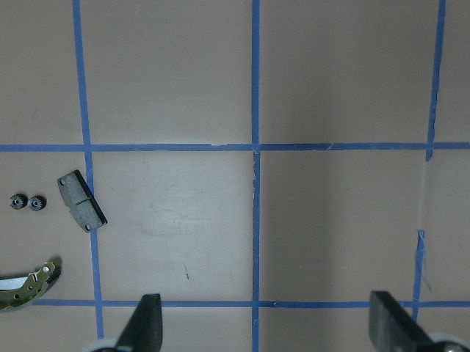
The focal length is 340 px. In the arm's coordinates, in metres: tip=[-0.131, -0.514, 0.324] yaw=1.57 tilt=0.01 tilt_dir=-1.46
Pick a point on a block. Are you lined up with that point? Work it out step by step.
Block: at (81, 210)
Where the gripper would land: (250, 190)
Offset right in the picture ≈ -0.245 m
Offset up in the picture ≈ -0.022 m
Picture right, in the arm's axes = (cos(yaw), sin(yaw)) = (cos(1.57), sin(1.57)) = (0.001, 1.000)
Picture up, in the arm's axes = (-sin(yaw), cos(yaw)) = (-1.000, 0.001)
Move = offset right × picture right + offset up × picture up = -0.245 × (0.001, 1.000) + (-0.022) × (-1.000, 0.001) = (0.022, -0.245) m
Target = tip + move = (-0.131, -0.514) + (0.022, -0.245) = (-0.109, -0.759) m
Length of the move = √(0.022² + (-0.245)²) = 0.246 m
Lined up (within 0.02 m)? 0.246 ≥ 0.02, so no
